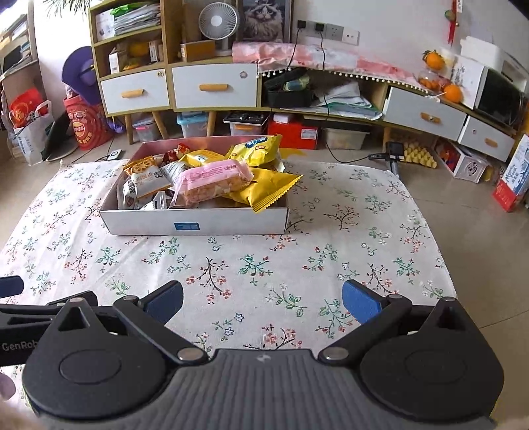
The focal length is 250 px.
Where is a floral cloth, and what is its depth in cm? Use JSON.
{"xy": [270, 291], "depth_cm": 26.0}
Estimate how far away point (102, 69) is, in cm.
80.6
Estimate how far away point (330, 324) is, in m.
0.234
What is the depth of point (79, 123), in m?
1.004
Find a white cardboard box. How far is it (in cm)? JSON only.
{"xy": [206, 220], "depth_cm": 29.1}
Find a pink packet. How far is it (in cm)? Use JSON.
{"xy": [214, 179], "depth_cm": 27.5}
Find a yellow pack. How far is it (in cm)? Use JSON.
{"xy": [268, 185], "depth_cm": 27.7}
